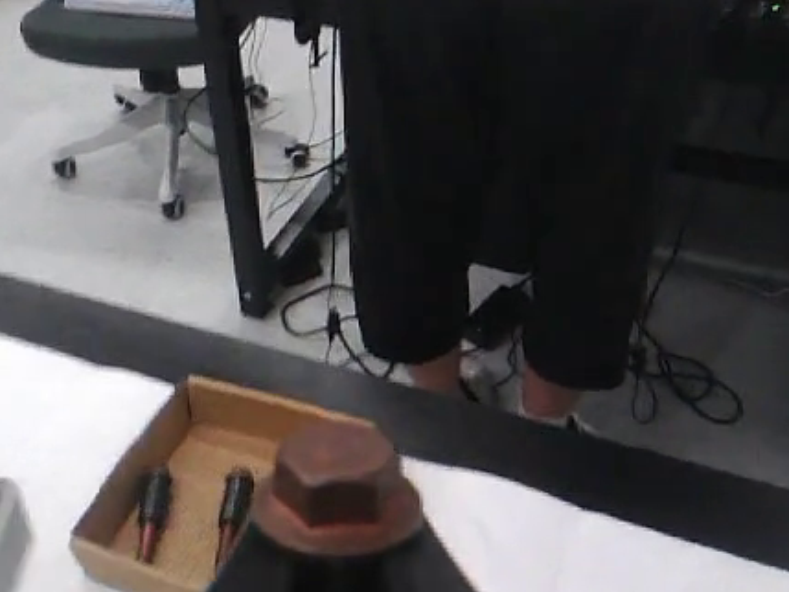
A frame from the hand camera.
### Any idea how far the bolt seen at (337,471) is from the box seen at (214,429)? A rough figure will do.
Best guess: 0.60 meters.

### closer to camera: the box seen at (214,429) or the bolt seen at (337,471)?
The closer one is the bolt.

